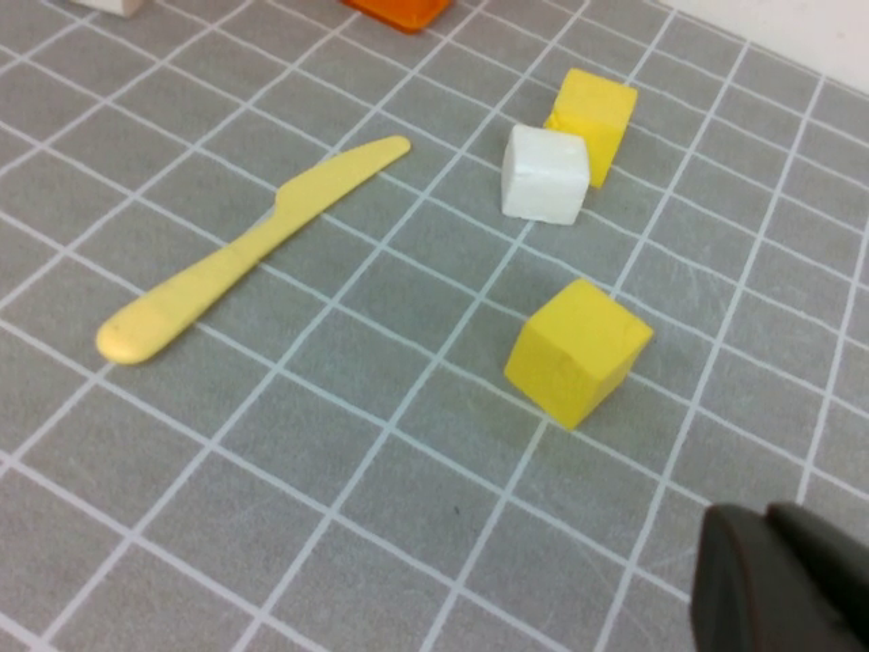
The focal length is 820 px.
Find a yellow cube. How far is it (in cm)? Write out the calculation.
Position in the image: (580, 342)
Opposite edges: (532, 400), (615, 303)
Size in pixels = √((615 − 532)² + (400 − 303)²) = 128 px
Actual size ≈ 4.9 cm
Distance = focal length × actual size ÷ size in pixels = 820 × 4.9 ÷ 128 = 31.4 cm
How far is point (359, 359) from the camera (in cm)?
31.9
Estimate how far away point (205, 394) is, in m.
0.298
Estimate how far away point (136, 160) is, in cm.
36.0
